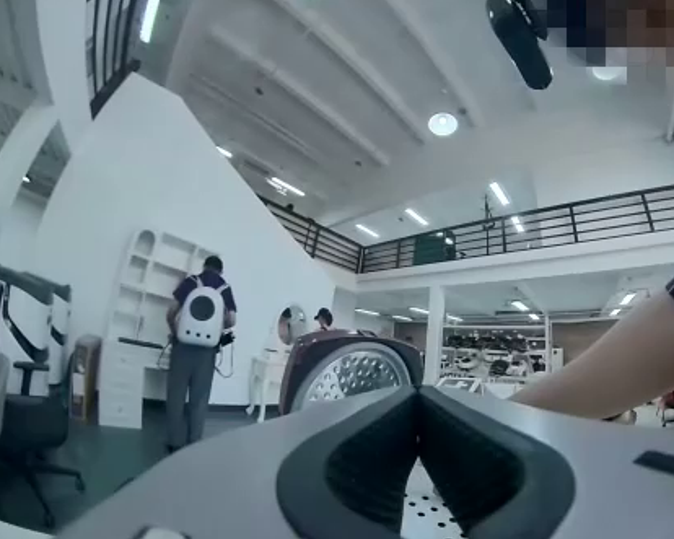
Query: Which one is more distant from the lens: point [313, 235] or point [464, 341]?
A: point [464, 341]
B: point [313, 235]
Result: B: point [313, 235]
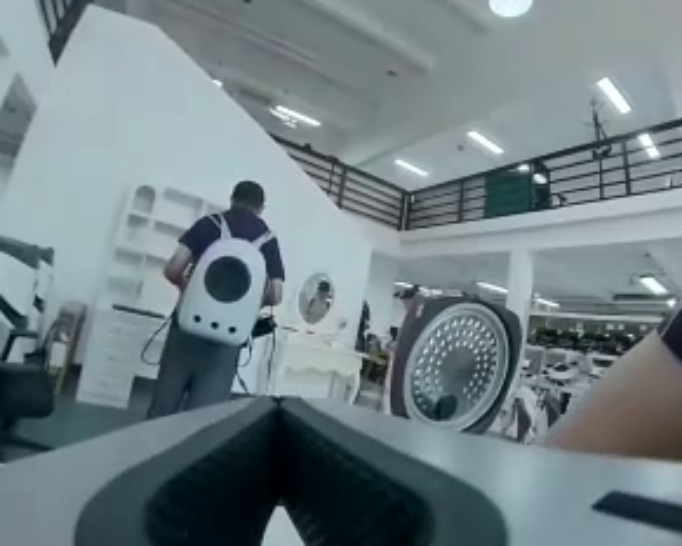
Query: Which one is more distant from the lens: point [356, 142] or point [17, 140]?
A: point [356, 142]
B: point [17, 140]
Result: A: point [356, 142]
